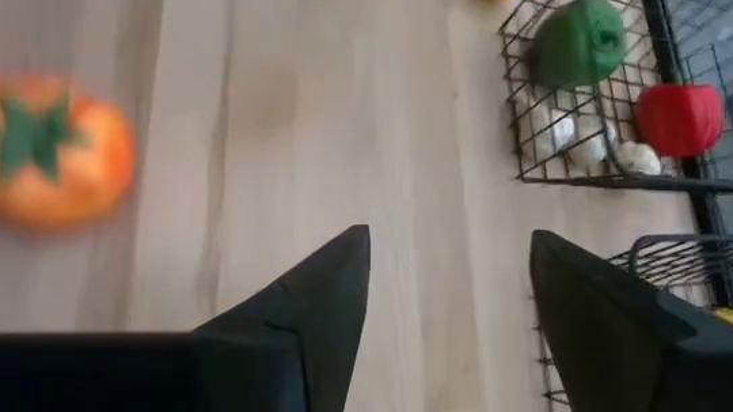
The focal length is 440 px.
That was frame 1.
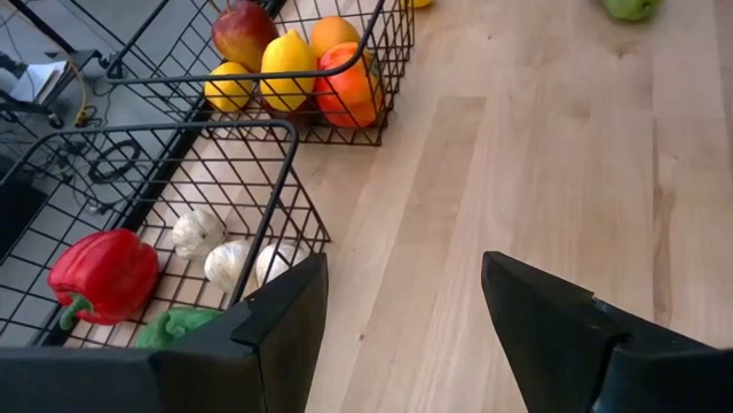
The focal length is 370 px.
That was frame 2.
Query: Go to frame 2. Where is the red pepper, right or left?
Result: left
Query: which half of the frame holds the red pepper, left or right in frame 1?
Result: right
